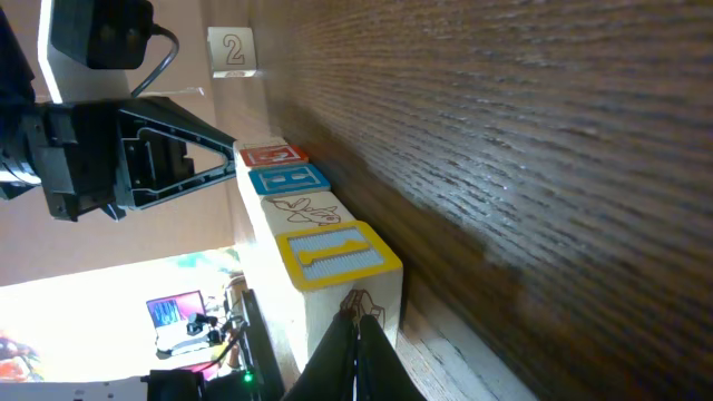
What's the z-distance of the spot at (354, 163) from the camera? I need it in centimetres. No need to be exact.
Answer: 13 cm
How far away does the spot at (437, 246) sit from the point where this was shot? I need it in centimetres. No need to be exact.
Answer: 9 cm
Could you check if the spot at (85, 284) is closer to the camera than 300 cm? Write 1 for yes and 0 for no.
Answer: 1
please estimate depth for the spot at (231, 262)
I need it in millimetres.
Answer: 2486 mm
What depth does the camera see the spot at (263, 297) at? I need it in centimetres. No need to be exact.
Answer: 49 cm
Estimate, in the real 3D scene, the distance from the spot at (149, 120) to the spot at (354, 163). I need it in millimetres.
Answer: 152 mm
